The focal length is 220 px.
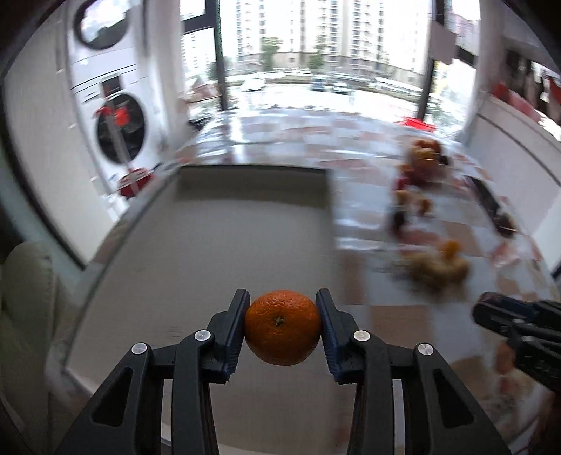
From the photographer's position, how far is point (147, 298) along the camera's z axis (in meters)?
0.17

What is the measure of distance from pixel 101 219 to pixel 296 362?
1.05 metres

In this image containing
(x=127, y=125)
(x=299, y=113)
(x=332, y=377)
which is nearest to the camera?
(x=332, y=377)

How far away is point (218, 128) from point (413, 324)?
1.745ft

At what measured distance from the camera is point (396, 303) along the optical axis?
170mm

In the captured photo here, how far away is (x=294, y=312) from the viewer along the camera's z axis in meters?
0.09

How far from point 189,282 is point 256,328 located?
11.7cm

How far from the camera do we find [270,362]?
0.306 feet

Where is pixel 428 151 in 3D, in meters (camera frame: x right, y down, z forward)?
(0.244, -0.148, 0.279)

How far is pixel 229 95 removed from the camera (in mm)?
1504

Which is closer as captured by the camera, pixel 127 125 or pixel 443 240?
pixel 443 240

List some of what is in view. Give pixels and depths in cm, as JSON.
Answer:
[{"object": "grey tray", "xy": [196, 245], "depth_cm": 21.3}]

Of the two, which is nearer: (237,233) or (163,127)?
(237,233)

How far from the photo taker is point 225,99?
148.7 cm

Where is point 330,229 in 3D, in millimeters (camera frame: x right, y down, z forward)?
(52, -12, 232)

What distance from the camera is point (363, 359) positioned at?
2.60 inches

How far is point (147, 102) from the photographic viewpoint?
1262 mm

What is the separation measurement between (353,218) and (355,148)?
209 mm
